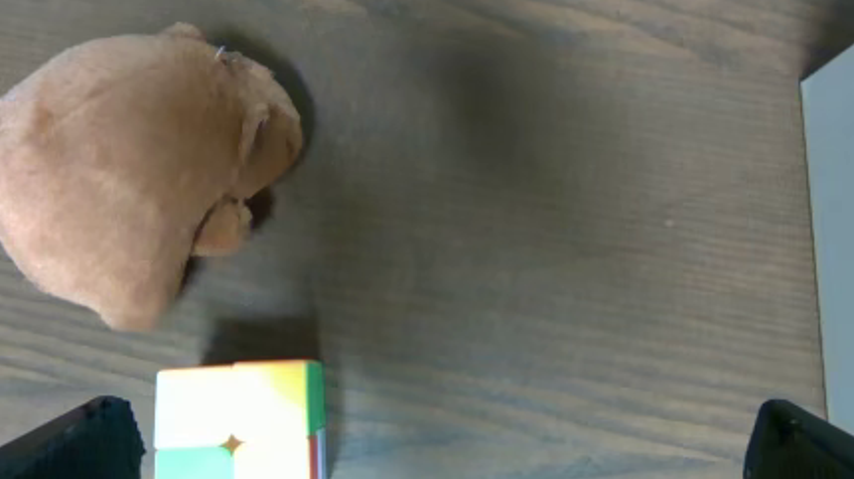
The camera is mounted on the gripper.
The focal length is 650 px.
- In a horizontally flipped print of this photo, which half, right or left, should you tell a friend to check for the small coloured puzzle cube near (241,454)?
- Right
- Shifting the gripper to the camera's left: is that moving closer to the brown plush toy near (114,161)?
- Yes
